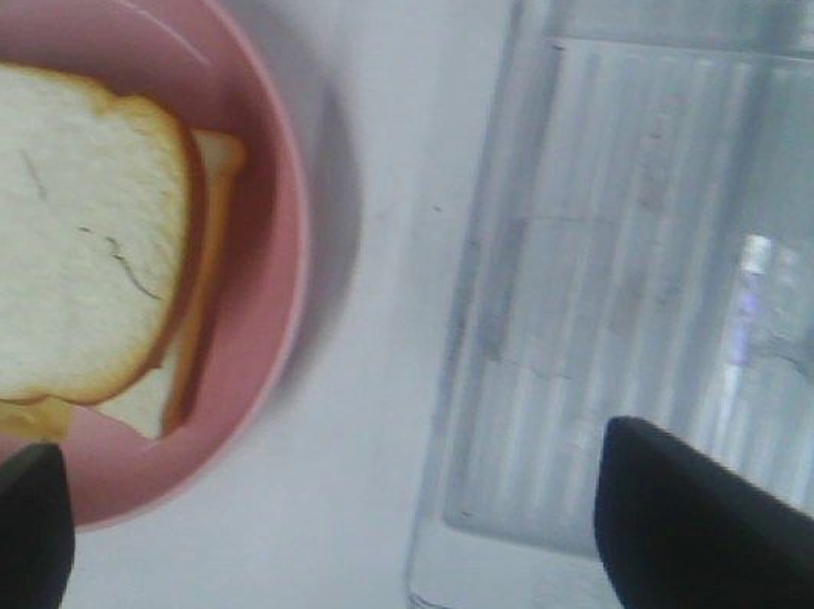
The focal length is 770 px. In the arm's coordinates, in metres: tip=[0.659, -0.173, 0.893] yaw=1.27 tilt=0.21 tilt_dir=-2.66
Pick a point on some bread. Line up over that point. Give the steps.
Bread: at (11, 204)
Where the gripper would land: (374, 283)
Error right in the picture: about -0.107 m
Error up in the picture: about 0.029 m
Picture right, in the arm's axes = (cos(yaw), sin(yaw)) = (cos(1.27), sin(1.27)) = (0.296, 0.955)
Picture up, in the arm's axes = (-sin(yaw), cos(yaw)) = (-0.955, 0.296)
Move = error right * picture right + error up * picture up = -0.107 * (0.296, 0.955) + 0.029 * (-0.955, 0.296) = (-0.059, -0.094) m
Goal = tip + move = (0.659, -0.173) + (-0.059, -0.094) = (0.600, -0.267) m
Length of the move = sqrt((-0.059)^2 + (-0.094)^2) = 0.111 m
Already lined up (within 0.02 m)? 0.111 >= 0.02, so no
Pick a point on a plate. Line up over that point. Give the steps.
Plate: at (104, 11)
Where the gripper would land: (374, 283)
Error right in the picture: about -0.096 m
Error up in the picture: about 0.091 m
Picture right, in the arm's axes = (cos(yaw), sin(yaw)) = (cos(1.27), sin(1.27)) = (0.296, 0.955)
Picture up, in the arm's axes = (-sin(yaw), cos(yaw)) = (-0.955, 0.296)
Move = error right * picture right + error up * picture up = -0.096 * (0.296, 0.955) + 0.091 * (-0.955, 0.296) = (-0.115, -0.065) m
Goal = tip + move = (0.659, -0.173) + (-0.115, -0.065) = (0.544, -0.238) m
Length of the move = sqrt((-0.115)^2 + (-0.065)^2) = 0.132 m
Already lined up (within 0.02 m)? 0.132 >= 0.02, so no
